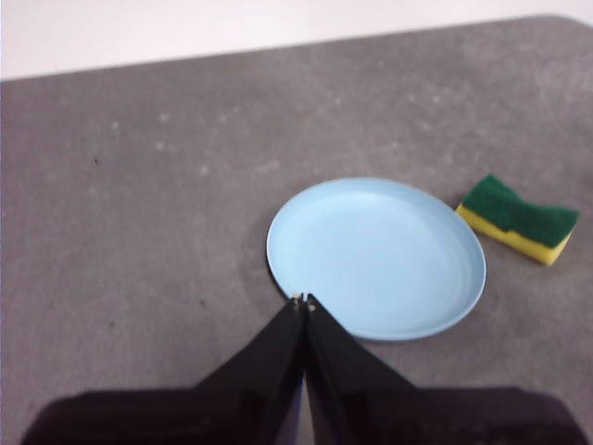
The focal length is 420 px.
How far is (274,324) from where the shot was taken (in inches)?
4.24

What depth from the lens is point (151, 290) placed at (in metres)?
0.381

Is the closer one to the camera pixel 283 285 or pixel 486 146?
pixel 283 285

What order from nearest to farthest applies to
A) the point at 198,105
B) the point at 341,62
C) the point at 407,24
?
the point at 198,105 → the point at 341,62 → the point at 407,24

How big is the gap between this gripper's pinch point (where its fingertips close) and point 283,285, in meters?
0.245

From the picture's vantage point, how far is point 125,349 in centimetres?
33.9

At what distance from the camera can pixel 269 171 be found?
517 mm

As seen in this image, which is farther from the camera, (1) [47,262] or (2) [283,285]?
(1) [47,262]

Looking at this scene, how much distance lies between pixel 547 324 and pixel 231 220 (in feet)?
1.040

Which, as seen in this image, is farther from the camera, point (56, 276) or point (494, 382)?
point (56, 276)

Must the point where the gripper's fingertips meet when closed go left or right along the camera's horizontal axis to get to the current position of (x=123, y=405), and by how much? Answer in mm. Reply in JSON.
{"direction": "left", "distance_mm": 24}

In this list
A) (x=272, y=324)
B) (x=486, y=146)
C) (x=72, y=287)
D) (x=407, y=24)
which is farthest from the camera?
(x=407, y=24)

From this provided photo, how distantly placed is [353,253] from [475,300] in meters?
0.119

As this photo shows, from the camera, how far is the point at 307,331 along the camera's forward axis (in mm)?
108

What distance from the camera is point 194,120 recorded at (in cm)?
59.3

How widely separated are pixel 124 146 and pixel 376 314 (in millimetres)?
385

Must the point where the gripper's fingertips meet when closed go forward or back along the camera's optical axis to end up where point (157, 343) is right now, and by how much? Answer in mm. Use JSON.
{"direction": "forward", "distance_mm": 220}

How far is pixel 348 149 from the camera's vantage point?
0.561 meters

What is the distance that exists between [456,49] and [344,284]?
637mm

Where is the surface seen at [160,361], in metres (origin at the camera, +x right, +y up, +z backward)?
(-0.112, -0.109, -0.333)

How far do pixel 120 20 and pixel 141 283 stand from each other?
483 millimetres

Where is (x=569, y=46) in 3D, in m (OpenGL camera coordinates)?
(0.543, 0.361, -0.861)

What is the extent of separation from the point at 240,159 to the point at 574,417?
0.422 m

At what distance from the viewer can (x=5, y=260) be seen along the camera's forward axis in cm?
39.8

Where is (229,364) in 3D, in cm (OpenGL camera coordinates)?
(-1.5, -3.0, -8.8)

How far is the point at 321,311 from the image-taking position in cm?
11.7

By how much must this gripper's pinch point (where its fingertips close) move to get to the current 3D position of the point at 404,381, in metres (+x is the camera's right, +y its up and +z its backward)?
(0.019, -0.001, 0.041)
